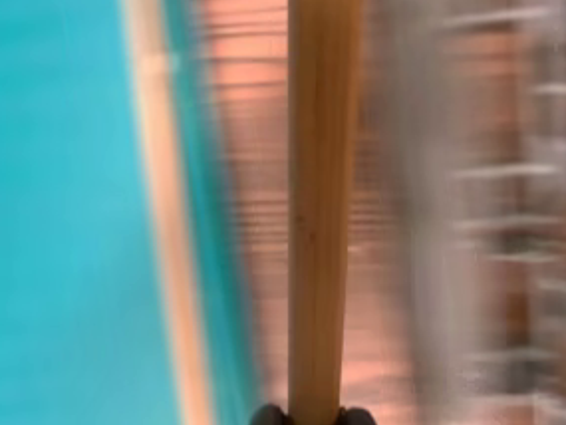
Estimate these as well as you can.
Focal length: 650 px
What depth would a depth sensor at the camera report for the spot at [275, 261], in m?
0.252 metres

What is the distance between the spot at [267, 265] and the spot at [183, 362], measured point to point, in m?
0.053 metres

How far is the spot at [18, 382] away from the spot at [44, 2], in m?
0.153 metres

What's the range from the camera to the spot at [183, 362], in m?
0.263 metres

Please verify whether the lens is less than 0.53 metres from the spot at [372, 4]. Reply YES or NO.
YES

What's the camera's distance to the spot at [18, 382], in m?
0.272 metres

